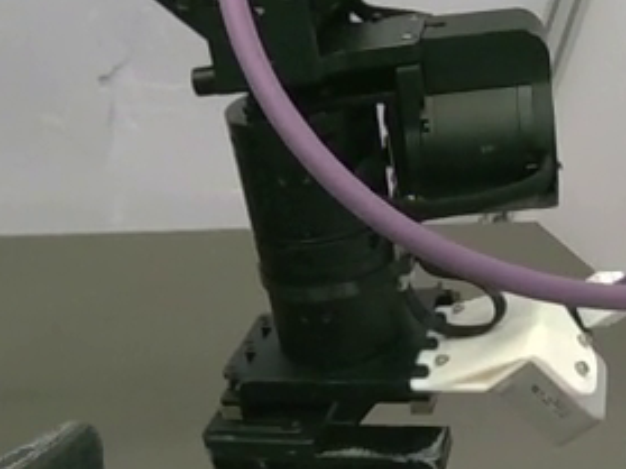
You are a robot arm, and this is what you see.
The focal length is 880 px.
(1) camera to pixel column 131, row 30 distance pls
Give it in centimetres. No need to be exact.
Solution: 81
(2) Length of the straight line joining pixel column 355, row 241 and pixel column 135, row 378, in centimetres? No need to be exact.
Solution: 33
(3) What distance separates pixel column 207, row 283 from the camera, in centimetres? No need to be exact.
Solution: 75
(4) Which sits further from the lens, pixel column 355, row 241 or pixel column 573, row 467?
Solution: pixel column 573, row 467
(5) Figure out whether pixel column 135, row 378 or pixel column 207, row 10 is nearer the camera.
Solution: pixel column 207, row 10
